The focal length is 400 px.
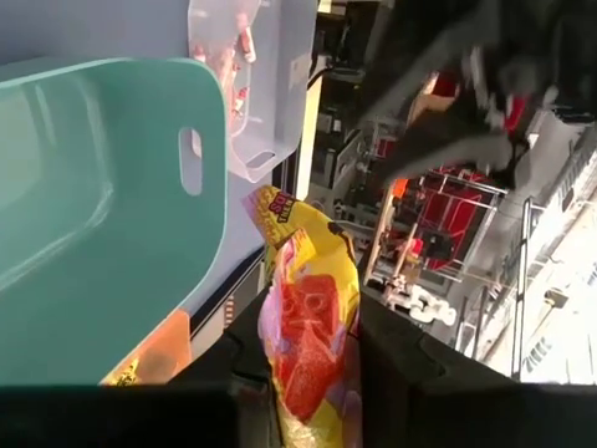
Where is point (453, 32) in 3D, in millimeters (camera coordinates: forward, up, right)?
(195, 90, 72)

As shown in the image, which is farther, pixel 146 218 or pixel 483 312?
pixel 483 312

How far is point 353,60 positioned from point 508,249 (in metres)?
4.639

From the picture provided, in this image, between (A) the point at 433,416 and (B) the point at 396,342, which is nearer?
(A) the point at 433,416

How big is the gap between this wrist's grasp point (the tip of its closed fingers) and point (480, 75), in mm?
180

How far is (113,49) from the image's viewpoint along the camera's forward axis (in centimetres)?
31.9

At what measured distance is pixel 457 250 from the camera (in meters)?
4.771

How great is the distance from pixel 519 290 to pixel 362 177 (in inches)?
82.39

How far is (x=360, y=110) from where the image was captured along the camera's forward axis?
0.213 metres

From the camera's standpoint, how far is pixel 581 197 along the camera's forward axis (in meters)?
4.132

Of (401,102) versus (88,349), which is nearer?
(401,102)

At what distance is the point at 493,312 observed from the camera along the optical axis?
15.568 ft

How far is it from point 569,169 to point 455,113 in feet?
15.500

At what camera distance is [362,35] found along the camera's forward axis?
21.28 inches

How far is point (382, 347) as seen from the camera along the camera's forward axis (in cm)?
6.9

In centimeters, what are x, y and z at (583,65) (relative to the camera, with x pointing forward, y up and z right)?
(19.7, 7.4, 13.2)

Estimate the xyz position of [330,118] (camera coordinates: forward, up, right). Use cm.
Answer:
(222.9, 57.4, 16.8)

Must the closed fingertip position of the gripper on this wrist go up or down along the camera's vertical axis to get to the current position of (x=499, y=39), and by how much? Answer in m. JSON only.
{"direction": "up", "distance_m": 0.112}

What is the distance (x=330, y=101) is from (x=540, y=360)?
150.41 inches

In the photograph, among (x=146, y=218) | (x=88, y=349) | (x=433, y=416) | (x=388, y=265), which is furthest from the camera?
(x=388, y=265)

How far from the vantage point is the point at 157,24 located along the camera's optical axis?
352 mm

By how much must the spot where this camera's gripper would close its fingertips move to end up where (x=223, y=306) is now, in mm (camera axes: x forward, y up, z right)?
(537, -115, -126)

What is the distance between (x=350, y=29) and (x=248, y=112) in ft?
0.579

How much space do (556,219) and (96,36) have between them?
4.871 m

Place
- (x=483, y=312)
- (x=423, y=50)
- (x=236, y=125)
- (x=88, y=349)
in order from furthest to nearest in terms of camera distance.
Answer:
(x=483, y=312) → (x=236, y=125) → (x=88, y=349) → (x=423, y=50)

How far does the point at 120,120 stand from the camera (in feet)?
1.037

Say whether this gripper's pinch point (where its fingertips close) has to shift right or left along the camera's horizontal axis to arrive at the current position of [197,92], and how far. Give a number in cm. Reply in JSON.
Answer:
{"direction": "left", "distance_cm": 7.2}
